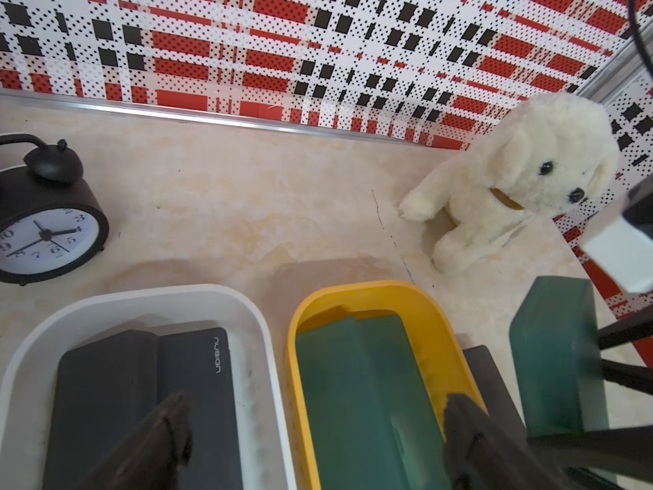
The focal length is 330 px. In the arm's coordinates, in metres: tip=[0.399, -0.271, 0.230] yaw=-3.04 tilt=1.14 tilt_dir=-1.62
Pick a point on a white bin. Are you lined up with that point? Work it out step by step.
White bin: at (196, 307)
Spot straight below the gripper: (234, 460)
Error right in the image ≈ -0.047 m
Error up in the image ≈ 0.096 m
Image right, in the arm's axes = (cos(yaw), sin(yaw)) = (cos(-3.04), sin(-3.04)) = (-0.995, -0.101)
Image up, in the arm's axes = (-sin(yaw), cos(yaw)) = (0.101, -0.995)
Move = error right × image right + error up × image up = -0.047 × (-0.995, -0.101) + 0.096 × (0.101, -0.995) = (0.056, -0.091) m
New position = tip + move = (0.399, -0.271) + (0.056, -0.091) = (0.455, -0.362) m
Distance to move = √(0.056² + (-0.091)²) = 0.107 m
Lined up (within 0.02 m)? 0.107 ≥ 0.02, so no
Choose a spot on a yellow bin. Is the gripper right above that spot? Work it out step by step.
Yellow bin: at (363, 300)
Spot straight below the gripper: (234, 460)
Error right in the image ≈ 0.104 m
Error up in the image ≈ 0.123 m
Image right, in the arm's axes = (cos(yaw), sin(yaw)) = (cos(-3.04), sin(-3.04)) = (-0.995, -0.101)
Image up, in the arm's axes = (-sin(yaw), cos(yaw)) = (0.101, -0.995)
Move = error right × image right + error up × image up = 0.104 × (-0.995, -0.101) + 0.123 × (0.101, -0.995) = (-0.091, -0.133) m
New position = tip + move = (0.399, -0.271) + (-0.091, -0.133) = (0.308, -0.404) m
Distance to move = √((-0.091)² + (-0.133)²) = 0.161 m
Lined up (within 0.02 m)? 0.161 ≥ 0.02, so no
